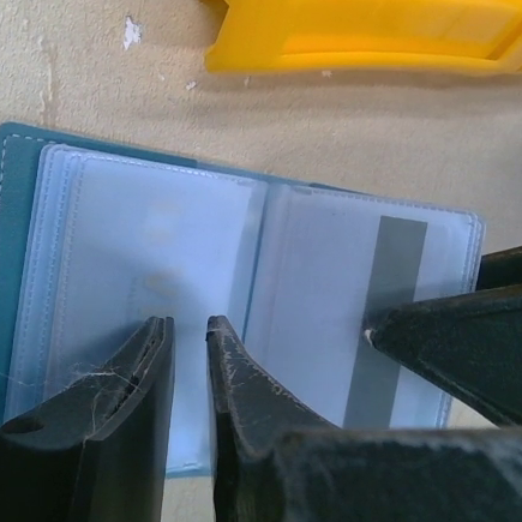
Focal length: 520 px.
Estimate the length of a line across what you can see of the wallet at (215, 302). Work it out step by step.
Physical span: about 9.9 cm
Opposite edges: (182, 473), (241, 170)
Span in the image = sqrt((241 - 182)^2 + (473 - 170)^2) = 309 px
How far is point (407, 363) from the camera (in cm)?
13.3
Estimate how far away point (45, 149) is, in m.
0.133
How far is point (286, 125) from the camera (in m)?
0.173
